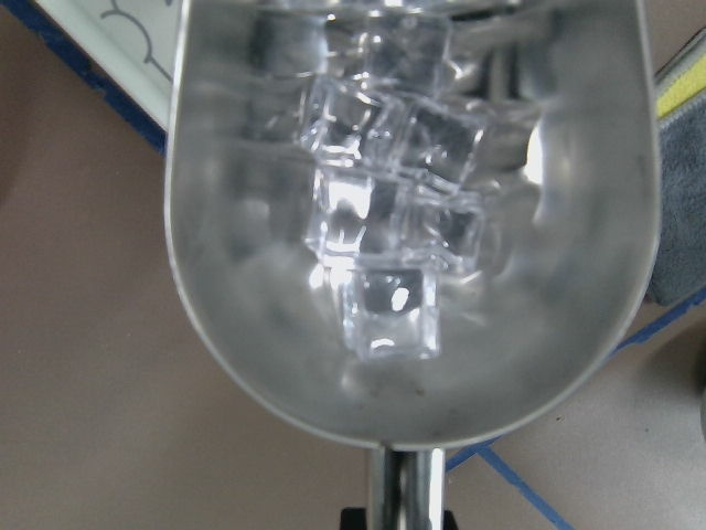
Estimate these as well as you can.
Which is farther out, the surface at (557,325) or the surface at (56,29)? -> surface at (56,29)
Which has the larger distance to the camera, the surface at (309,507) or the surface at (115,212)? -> surface at (309,507)
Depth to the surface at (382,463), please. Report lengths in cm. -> 11.9
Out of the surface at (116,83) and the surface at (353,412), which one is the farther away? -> surface at (116,83)
